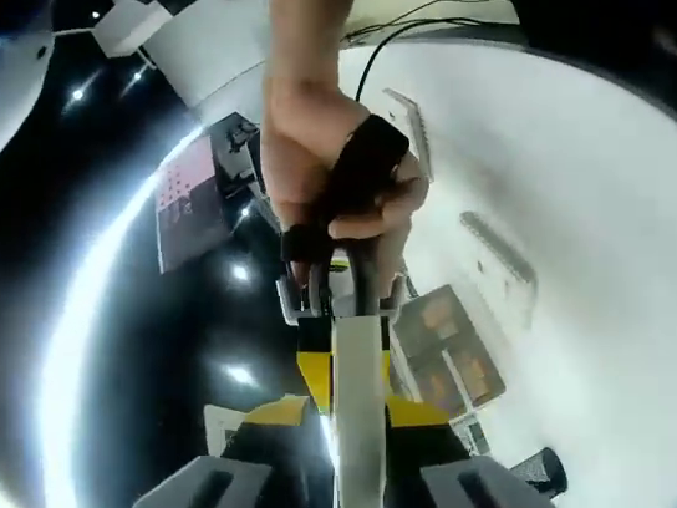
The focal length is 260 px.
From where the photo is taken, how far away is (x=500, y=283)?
211 millimetres

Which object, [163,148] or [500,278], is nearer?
[500,278]

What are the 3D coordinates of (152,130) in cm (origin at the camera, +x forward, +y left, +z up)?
(279.2, 269.4, 186.1)

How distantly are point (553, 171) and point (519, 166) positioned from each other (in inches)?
1.21

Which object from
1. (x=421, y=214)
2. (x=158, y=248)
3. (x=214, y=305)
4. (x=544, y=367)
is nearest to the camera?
(x=544, y=367)

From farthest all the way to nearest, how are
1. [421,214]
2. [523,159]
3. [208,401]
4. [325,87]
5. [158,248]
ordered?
[208,401], [158,248], [421,214], [325,87], [523,159]

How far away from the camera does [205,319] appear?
2.633 meters

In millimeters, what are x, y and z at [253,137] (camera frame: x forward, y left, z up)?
(1031, 373, 515)

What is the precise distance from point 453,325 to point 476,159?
309mm

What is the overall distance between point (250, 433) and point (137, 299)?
8.592 ft

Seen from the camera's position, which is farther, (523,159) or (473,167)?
(473,167)

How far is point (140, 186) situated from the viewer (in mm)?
2274

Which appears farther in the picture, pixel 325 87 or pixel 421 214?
pixel 421 214

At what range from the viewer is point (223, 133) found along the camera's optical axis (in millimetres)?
1598

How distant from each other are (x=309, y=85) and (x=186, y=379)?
263.0 cm

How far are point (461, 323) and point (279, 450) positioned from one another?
1.352ft

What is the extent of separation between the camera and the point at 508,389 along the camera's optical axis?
31.5cm

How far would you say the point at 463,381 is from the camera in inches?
13.27

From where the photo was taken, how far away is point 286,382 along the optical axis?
130.11 inches

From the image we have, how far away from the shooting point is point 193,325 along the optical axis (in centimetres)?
241.3

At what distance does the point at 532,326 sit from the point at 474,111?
19.3 cm

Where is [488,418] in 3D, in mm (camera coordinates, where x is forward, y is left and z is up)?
(584, -458, -493)

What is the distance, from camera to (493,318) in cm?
29.5
